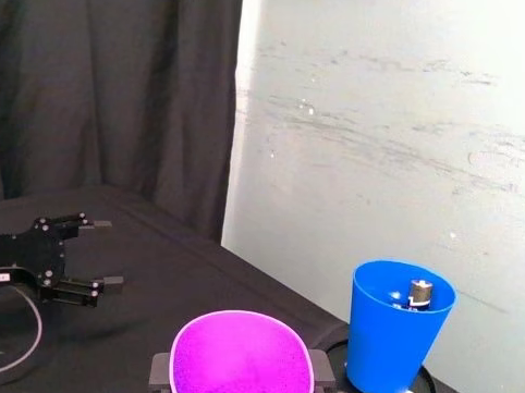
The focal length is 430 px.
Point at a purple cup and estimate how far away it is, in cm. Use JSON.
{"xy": [241, 365], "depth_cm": 16.9}
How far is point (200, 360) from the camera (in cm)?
16.6
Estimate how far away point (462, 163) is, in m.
0.660
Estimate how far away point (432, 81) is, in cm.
66.4
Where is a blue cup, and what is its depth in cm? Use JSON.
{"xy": [390, 338], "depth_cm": 26.5}
